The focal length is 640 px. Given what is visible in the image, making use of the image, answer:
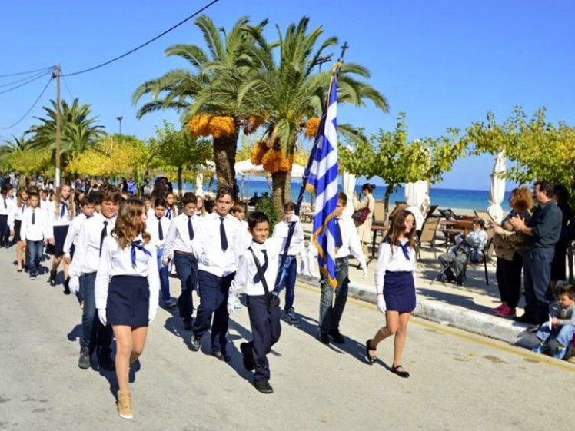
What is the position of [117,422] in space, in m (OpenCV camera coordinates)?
(-1.28, 1.56, 4.76)

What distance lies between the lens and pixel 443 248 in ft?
58.5

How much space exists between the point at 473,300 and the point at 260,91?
35.2 ft

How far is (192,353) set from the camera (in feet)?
22.6

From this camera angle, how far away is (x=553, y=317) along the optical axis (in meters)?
7.29

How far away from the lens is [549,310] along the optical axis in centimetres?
761

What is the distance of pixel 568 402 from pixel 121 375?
12.7 ft

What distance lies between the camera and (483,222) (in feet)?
36.3

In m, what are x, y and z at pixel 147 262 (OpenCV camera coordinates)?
(-1.14, 0.38, 5.14)

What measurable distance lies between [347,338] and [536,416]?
2.84m

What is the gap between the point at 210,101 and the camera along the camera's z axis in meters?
19.6

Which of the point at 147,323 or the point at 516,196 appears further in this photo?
the point at 516,196

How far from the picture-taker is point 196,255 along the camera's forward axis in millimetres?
6953

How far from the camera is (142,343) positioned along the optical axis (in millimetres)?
5111

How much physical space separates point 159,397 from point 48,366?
57.4 inches

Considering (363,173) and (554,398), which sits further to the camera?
(363,173)

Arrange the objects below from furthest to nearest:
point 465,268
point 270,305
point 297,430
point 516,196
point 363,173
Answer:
point 363,173 → point 465,268 → point 516,196 → point 270,305 → point 297,430

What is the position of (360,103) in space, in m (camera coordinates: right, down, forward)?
(2.22, -3.44, 19.48)

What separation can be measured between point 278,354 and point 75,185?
41.1 metres

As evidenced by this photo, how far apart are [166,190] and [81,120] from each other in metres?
43.3

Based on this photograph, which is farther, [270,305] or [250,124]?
[250,124]

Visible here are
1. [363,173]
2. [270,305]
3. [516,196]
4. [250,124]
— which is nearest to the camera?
[270,305]

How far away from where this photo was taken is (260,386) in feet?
18.5
